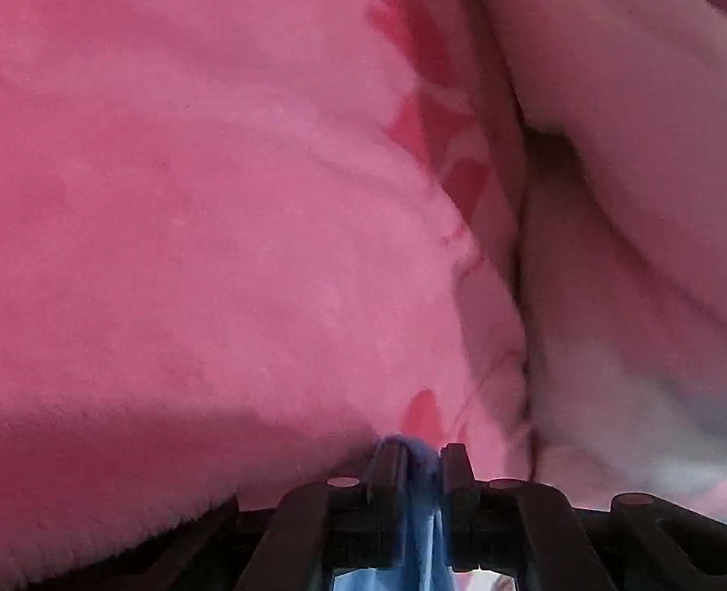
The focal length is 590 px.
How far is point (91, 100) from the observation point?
6.8 centimetres

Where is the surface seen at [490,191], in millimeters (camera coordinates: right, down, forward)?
(55, -46, 254)

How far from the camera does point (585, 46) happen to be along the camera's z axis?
19.9 cm

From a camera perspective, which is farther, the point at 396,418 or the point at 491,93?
the point at 491,93

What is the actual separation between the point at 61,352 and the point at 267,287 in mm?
50

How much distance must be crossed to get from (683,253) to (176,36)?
22.6cm

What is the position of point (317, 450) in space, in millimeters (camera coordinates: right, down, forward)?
(-10, 34, 129)

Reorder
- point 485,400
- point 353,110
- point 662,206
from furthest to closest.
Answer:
1. point 485,400
2. point 662,206
3. point 353,110

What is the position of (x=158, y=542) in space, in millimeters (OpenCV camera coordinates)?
(-31, 36, 80)

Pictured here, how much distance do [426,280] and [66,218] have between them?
140 mm

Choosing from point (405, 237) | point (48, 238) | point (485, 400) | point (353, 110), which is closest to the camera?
point (48, 238)

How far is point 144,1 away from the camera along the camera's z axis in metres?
0.07

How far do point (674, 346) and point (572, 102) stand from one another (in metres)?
0.13

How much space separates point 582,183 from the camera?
0.984ft

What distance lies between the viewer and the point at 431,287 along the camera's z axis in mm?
199

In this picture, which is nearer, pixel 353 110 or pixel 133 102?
pixel 133 102

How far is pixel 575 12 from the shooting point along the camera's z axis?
0.629ft

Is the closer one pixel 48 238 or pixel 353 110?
pixel 48 238

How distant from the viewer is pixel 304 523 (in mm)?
87

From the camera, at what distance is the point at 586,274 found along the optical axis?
30.1 centimetres

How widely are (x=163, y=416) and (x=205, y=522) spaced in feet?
0.06

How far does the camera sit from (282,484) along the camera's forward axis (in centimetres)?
11.5

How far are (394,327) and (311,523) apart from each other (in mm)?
90
